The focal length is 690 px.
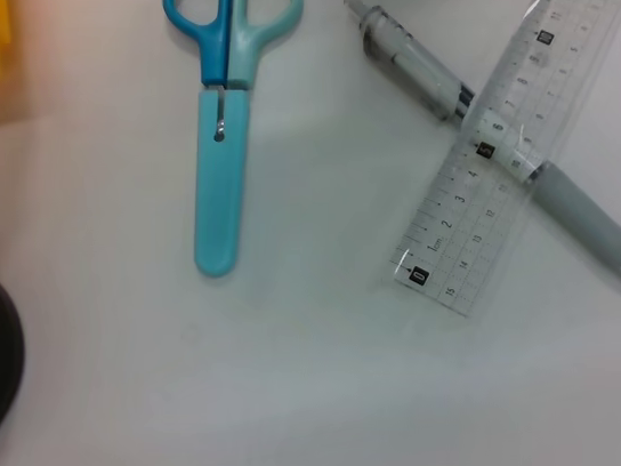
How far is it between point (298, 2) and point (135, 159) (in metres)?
0.086

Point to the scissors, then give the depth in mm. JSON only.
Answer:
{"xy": [224, 119], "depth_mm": 254}

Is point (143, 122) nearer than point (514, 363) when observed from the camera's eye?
No

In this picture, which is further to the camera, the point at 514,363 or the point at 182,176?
the point at 182,176

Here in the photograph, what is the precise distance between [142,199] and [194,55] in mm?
61

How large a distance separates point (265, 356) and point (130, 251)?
6.3 centimetres

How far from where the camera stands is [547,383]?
228 millimetres

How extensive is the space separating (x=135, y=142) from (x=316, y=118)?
2.74 inches

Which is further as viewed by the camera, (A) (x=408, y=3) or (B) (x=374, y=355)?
(A) (x=408, y=3)

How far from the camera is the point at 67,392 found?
0.241 meters

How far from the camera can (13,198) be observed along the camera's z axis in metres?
0.262

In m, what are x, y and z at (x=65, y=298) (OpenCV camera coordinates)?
(-0.089, 0.024, 0.250)

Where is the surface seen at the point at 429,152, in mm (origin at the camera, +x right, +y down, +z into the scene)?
(43, -29, 252)

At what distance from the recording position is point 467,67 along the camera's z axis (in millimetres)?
260

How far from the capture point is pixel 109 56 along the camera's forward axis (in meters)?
0.274

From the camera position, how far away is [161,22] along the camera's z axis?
276 mm

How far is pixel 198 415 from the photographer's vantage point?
9.24 inches

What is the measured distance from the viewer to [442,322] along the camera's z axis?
236 mm
